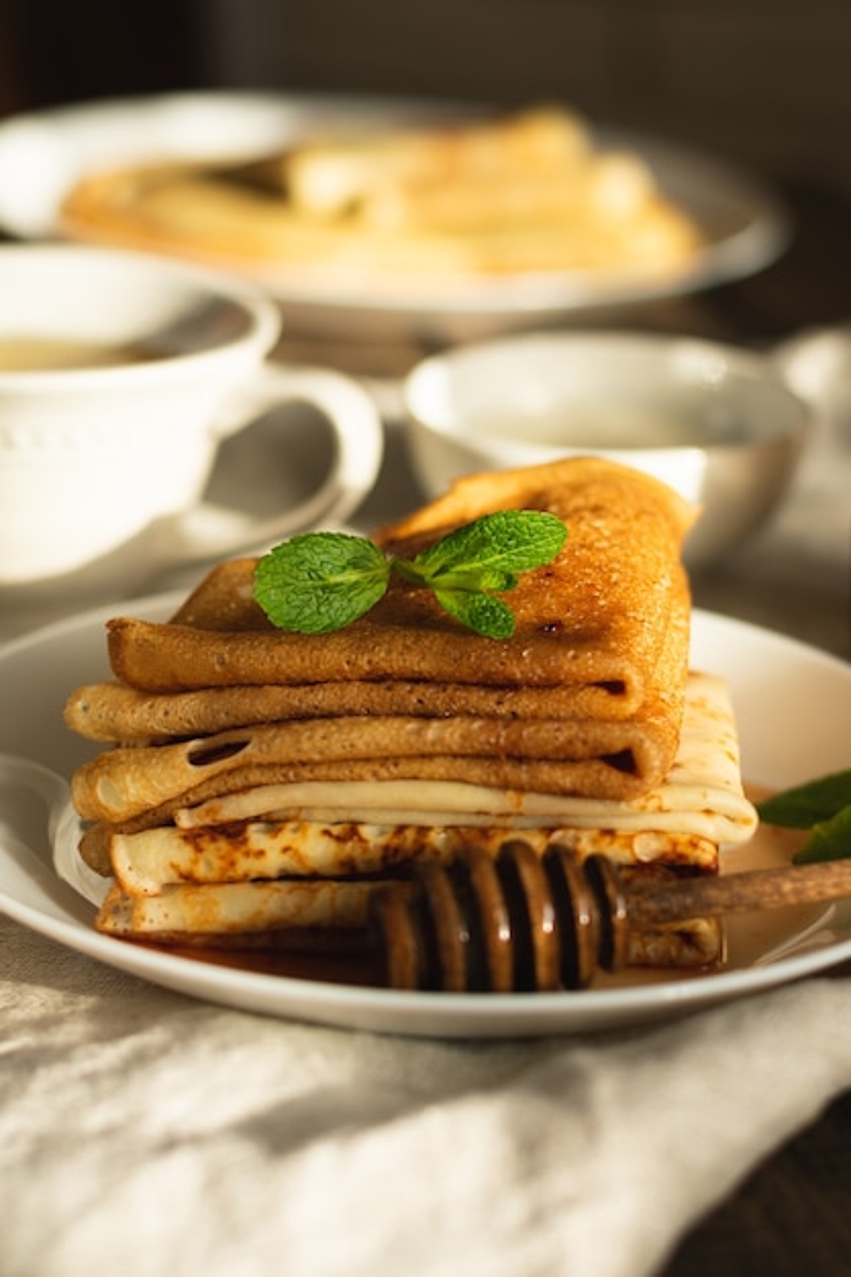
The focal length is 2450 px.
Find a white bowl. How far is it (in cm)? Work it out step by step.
Pixel: (615, 419)
Opposite edges: (403, 390), (803, 443)
Size in pixels = √((803 - 403)² + (443 - 390)²) = 403 px
Physical size ≈ 9.6 cm
Depth = focal length · physical size / size in pixels = 2450 · 9.6 / 403 = 58.4 cm
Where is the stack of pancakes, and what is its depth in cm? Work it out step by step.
Pixel: (409, 729)
Opposite edges: (84, 814), (715, 680)
Size in pixels = √((715 - 84)² + (814 - 680)²) = 645 px
Physical size ≈ 10.5 cm
Depth = focal length · physical size / size in pixels = 2450 · 10.5 / 645 = 39.9 cm
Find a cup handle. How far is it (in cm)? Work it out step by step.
Pixel: (335, 486)
Opposite edges: (190, 559), (364, 390)
Size in pixels = √((364 - 190)² + (559 - 390)²) = 243 px
Physical size ≈ 5.4 cm
Depth = focal length · physical size / size in pixels = 2450 · 5.4 / 243 = 54.4 cm
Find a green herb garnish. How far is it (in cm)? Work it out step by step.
Pixel: (443, 568)
Opposite edges: (256, 592), (558, 551)
Size in pixels = √((558 - 256)² + (592 - 551)²) = 305 px
Physical size ≈ 5.2 cm
Depth = focal length · physical size / size in pixels = 2450 · 5.2 / 305 = 41.8 cm
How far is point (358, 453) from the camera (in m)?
0.543
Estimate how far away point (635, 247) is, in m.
0.746
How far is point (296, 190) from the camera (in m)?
0.750
